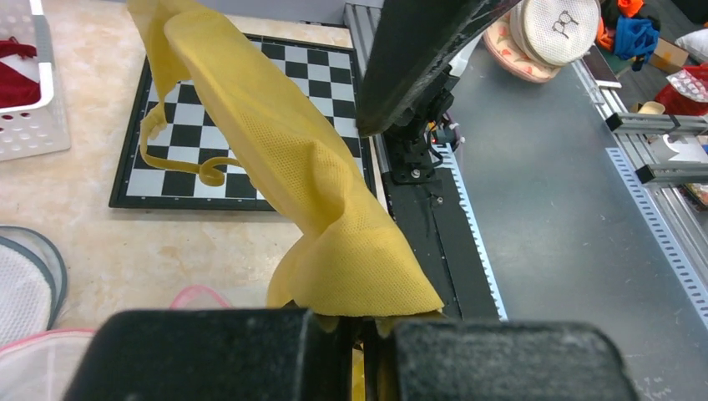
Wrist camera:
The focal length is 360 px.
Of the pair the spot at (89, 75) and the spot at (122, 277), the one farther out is the spot at (89, 75).
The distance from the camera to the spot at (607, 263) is 56.0 cm.
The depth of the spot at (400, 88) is 11.7 cm.
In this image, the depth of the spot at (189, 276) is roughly 40.4 cm.
